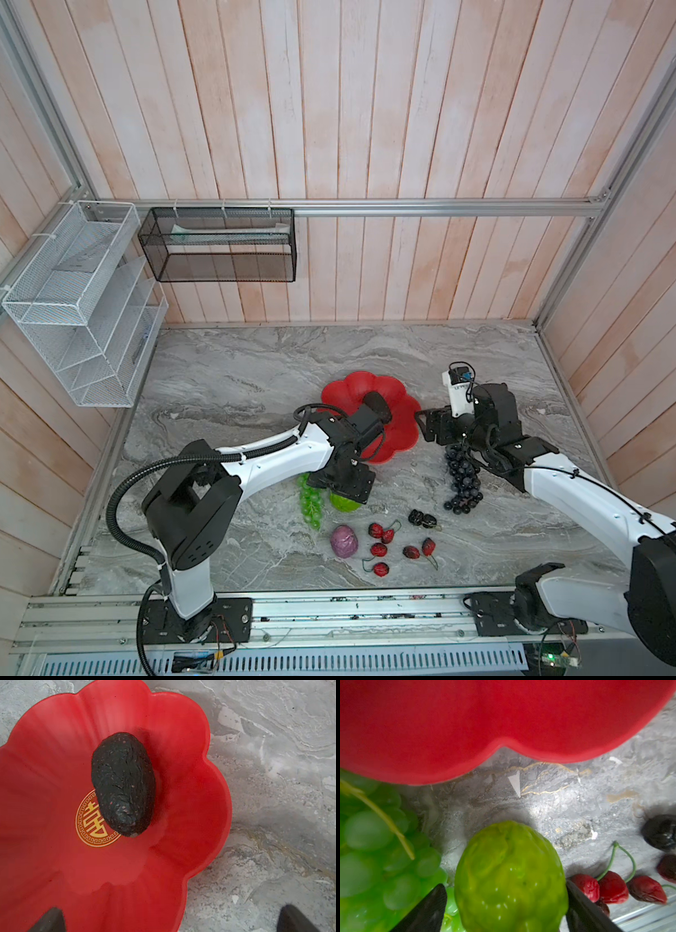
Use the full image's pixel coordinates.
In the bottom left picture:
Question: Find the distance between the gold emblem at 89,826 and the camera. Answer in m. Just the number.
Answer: 0.268

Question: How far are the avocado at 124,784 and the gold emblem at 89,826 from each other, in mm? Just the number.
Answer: 77

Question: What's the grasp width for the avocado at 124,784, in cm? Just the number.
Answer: 5.2

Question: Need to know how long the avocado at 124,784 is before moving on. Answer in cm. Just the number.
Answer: 8.6

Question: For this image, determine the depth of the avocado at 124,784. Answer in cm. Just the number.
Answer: 22.0

